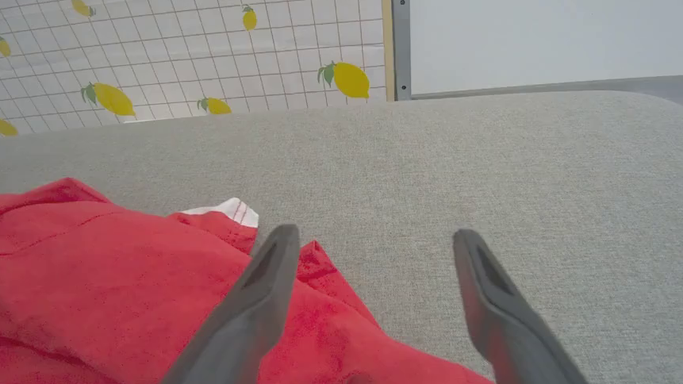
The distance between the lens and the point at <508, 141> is 336 mm.
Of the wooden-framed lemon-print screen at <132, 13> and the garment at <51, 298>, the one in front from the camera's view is the garment.
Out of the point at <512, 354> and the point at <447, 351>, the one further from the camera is the point at <447, 351>.
